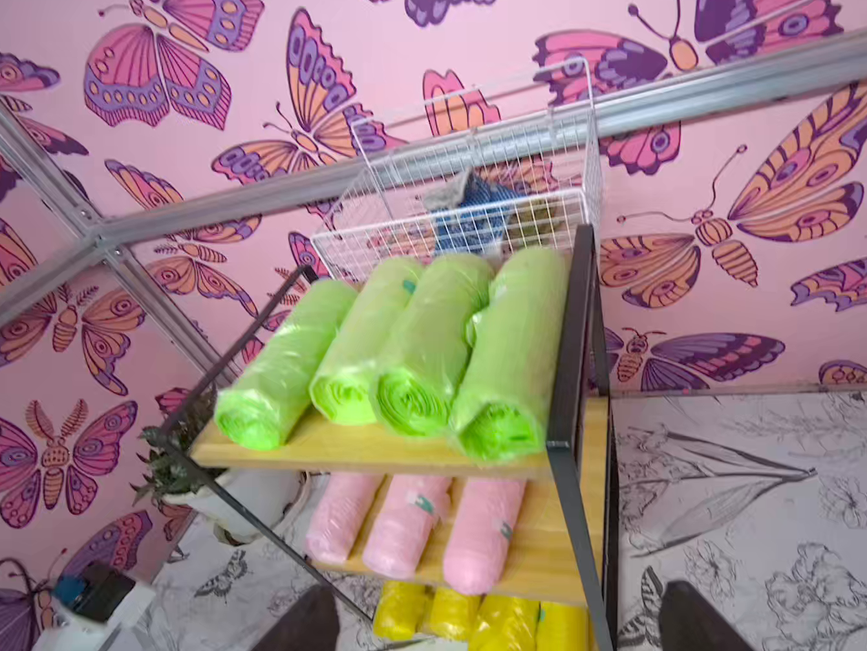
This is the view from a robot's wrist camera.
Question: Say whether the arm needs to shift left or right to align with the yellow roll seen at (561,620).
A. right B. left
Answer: A. right

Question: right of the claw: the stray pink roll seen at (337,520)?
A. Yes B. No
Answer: B. No

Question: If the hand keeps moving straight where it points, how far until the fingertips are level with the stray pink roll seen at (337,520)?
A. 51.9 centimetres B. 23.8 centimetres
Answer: B. 23.8 centimetres

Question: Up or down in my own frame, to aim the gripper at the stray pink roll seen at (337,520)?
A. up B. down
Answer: B. down

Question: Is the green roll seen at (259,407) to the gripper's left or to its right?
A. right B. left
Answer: B. left

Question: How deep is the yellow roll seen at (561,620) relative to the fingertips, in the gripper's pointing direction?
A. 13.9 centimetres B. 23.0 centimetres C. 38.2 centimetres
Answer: B. 23.0 centimetres

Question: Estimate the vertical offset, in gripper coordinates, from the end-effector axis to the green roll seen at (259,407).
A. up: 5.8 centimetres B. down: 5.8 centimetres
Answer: B. down: 5.8 centimetres

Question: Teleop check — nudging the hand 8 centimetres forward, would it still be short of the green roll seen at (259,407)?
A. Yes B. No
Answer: A. Yes

